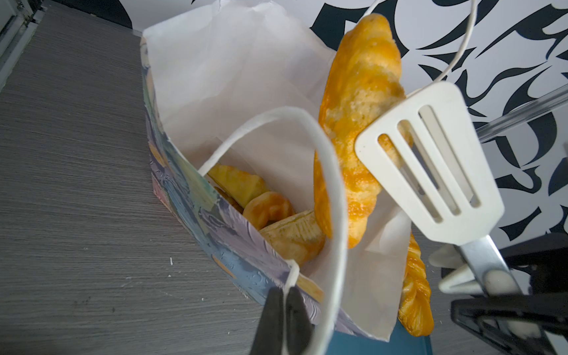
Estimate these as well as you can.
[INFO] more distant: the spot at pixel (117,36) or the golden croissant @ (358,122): The spot at pixel (117,36).
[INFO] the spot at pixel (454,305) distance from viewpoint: 0.158 meters.
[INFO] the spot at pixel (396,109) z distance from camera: 0.113 meters.
